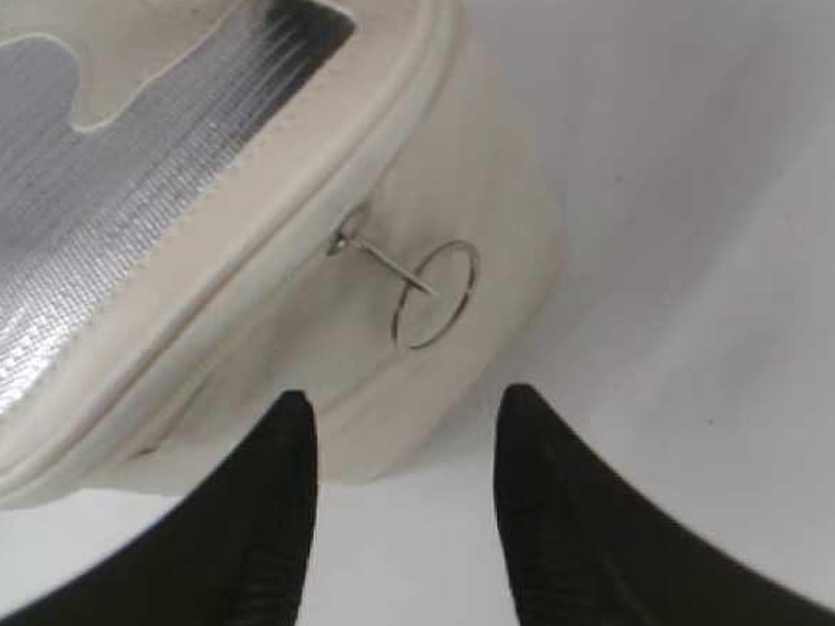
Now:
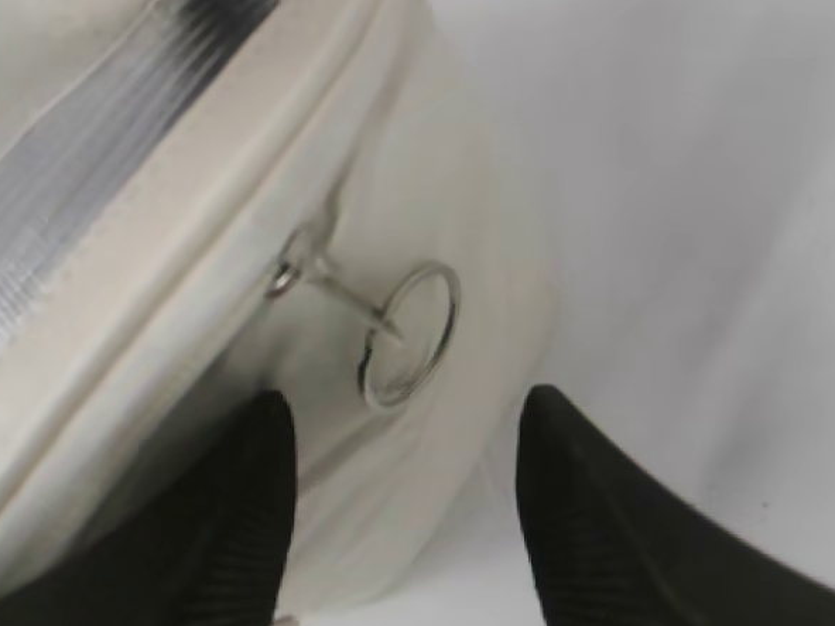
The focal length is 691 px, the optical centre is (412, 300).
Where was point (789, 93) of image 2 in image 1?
[777, 109]
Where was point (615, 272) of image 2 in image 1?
[608, 249]
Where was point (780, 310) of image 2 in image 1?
[742, 296]
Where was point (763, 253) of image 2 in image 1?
[735, 246]
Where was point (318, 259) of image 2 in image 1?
[368, 230]
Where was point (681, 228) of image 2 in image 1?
[669, 217]
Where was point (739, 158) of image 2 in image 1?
[727, 162]
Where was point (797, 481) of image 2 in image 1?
[736, 437]
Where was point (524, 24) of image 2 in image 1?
[555, 19]
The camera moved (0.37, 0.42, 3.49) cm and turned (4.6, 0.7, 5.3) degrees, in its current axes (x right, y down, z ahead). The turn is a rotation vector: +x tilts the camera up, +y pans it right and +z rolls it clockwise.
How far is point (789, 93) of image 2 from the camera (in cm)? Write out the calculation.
Match in image 1: (777, 109)
Lens distortion: small
With the camera's turn undone = (777, 109) rotated by (-4.6, -0.7, -5.3) degrees = (743, 137)
Disparity in x = 743 − 789 = -46 px
Pixels from centre = 743 − 412 = 331 px
Depth = (focal length × move right − pixels from centre × move ahead) ÷ disparity = (691 × 0.37 − 331 × 3.49) ÷ (-46) = (255.67 − 1155.19) ÷ (-46) = -899.52 ÷ (-46) = 19.6 cm
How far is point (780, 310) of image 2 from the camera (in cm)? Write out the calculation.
Match in image 1: (742, 296)
Lens distortion: small
With the camera's turn undone = (742, 296) rotated by (-4.6, -0.7, -5.3) degrees = (733, 321)
Disparity in x = 733 − 780 = -47 px
Pixels from centre = 733 − 412 = 321 px
Depth = (focal length × move right − pixels from centre × move ahead) ÷ disparity = (691 × 0.37 − 321 × 3.49) ÷ (-47) = (255.67 − 1120.29) ÷ (-47) = -864.62 ÷ (-47) = 18.4 cm
